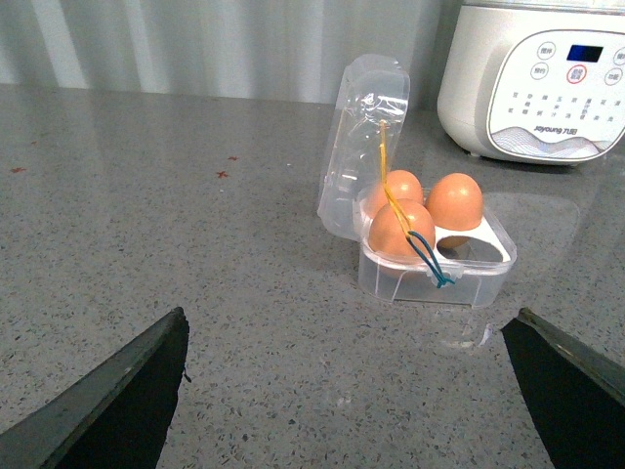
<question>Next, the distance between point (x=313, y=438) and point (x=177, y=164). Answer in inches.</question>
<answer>13.9</answer>
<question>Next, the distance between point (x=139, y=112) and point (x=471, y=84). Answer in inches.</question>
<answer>19.4</answer>
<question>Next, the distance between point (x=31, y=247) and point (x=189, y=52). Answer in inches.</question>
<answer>20.6</answer>
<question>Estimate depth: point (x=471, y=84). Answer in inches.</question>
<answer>17.9</answer>
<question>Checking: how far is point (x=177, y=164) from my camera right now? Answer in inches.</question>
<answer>17.3</answer>
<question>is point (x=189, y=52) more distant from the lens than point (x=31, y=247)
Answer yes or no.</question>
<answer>Yes.</answer>
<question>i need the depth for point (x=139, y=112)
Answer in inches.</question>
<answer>24.4</answer>
